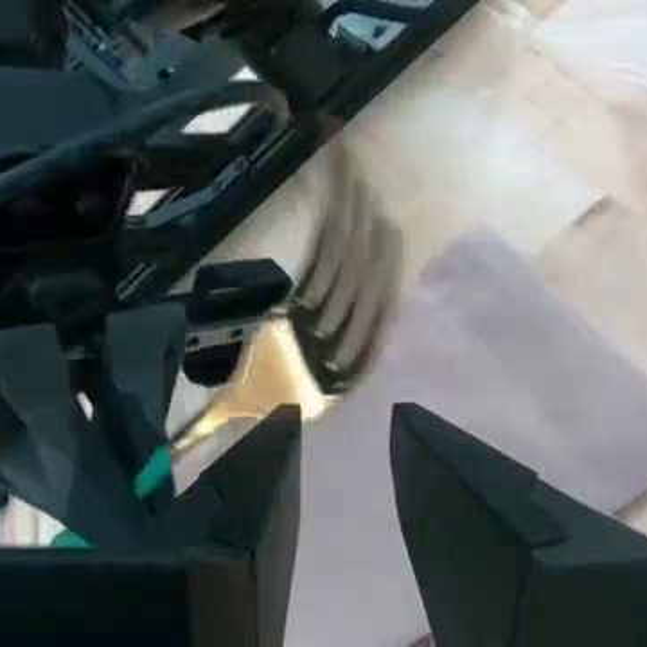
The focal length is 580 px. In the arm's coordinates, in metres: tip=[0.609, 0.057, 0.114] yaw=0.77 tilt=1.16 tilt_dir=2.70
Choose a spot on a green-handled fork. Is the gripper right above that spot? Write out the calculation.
Green-handled fork: at (329, 308)
Going straight down, the gripper lands at: (551, 560)
Error right in the image ≈ -0.072 m
Error up in the image ≈ 0.134 m
Image right, in the arm's axes = (cos(yaw), sin(yaw)) = (cos(0.77), sin(0.77)) = (0.718, 0.696)
Image up, in the arm's axes = (-sin(yaw), cos(yaw)) = (-0.696, 0.718)
Move = error right · image right + error up · image up = -0.072 · (0.718, 0.696) + 0.134 · (-0.696, 0.718) = (-0.145, 0.046) m
Goal = tip + move = (0.609, 0.057) + (-0.145, 0.046) = (0.464, 0.103) m
Length of the move = √((-0.145)² + 0.046²) = 0.152 m
Lined up (within 0.02 m)? 0.152 ≥ 0.02, so no
